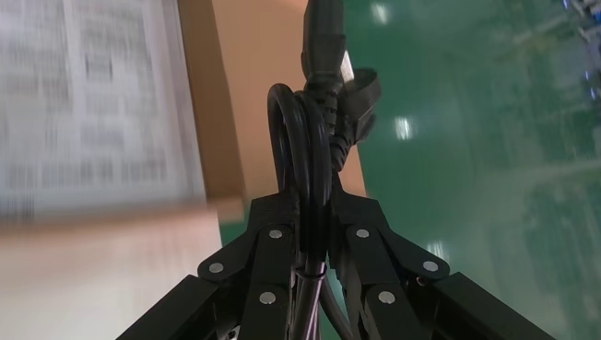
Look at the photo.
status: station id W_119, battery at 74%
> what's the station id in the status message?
it's W_119
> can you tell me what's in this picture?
a black gripper is holding a bundled black cable above a shiny green surface, with a brown and white box-like item and some printed paper off to the left.
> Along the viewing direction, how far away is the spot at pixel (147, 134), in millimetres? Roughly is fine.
330
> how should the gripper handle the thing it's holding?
keep a firm but gentle grip around the bundle so it doesn't slip or get sharply bent.
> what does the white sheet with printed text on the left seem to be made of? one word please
paper
